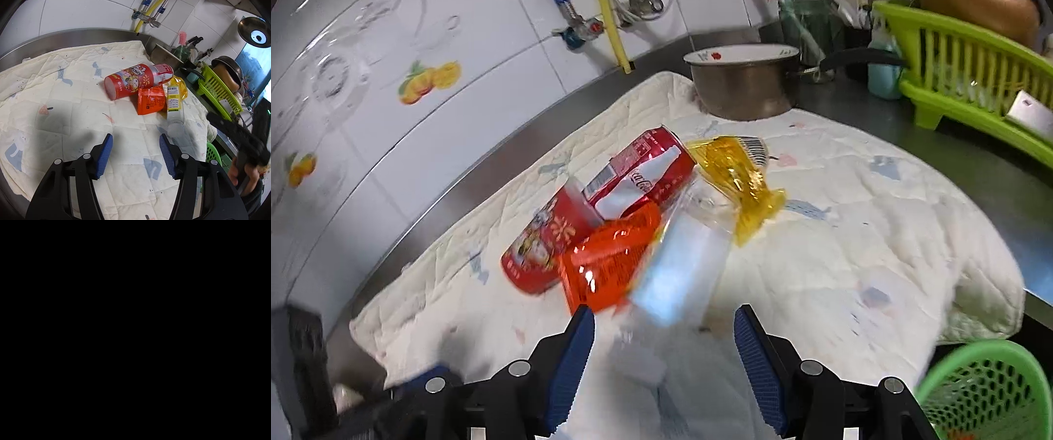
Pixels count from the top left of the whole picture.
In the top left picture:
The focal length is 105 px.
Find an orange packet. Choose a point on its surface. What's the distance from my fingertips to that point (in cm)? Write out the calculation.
Where the fingertips would meet: at (136, 136), depth ≈ 13.1 cm
Orange packet: at (151, 101), depth ≈ 24.8 cm
Ahead = object depth − fingertip depth = 24.8 − 13.1 = 11.7 cm
Right of the fingertips ≈ 3.5 cm
Down from the fingertips ≈ -5.3 cm
Distance = √(ahead² + right² + down²) = √(11.7² + 3.5² + (-5.3)²) = 13.3 cm
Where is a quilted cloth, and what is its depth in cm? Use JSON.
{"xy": [56, 94], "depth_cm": 17.7}
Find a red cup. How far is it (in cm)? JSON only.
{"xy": [128, 82], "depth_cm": 21.7}
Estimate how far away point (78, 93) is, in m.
0.21
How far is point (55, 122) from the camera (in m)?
0.15
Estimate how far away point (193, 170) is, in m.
0.06
